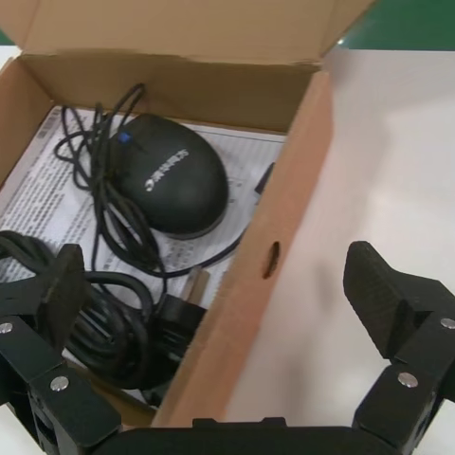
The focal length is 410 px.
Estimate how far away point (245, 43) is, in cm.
20.6
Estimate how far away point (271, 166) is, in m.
0.220
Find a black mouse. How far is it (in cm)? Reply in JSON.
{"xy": [171, 179], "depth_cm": 20.7}
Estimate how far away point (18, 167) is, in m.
0.315
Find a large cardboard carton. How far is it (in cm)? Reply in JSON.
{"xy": [221, 56], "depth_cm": 21.1}
